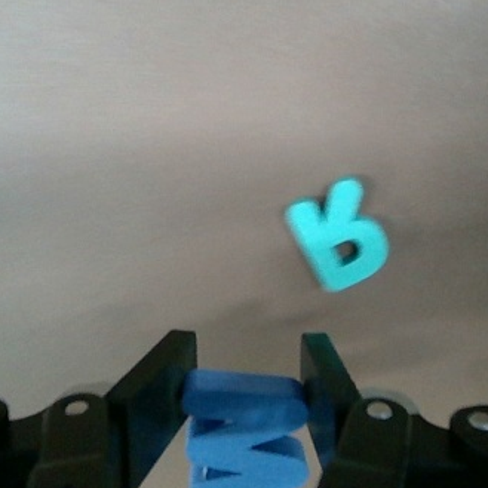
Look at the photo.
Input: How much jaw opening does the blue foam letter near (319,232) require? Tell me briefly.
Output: Around 1.0 in, I'd say.
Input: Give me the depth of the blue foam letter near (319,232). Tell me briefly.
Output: Estimated at 7.4 in.
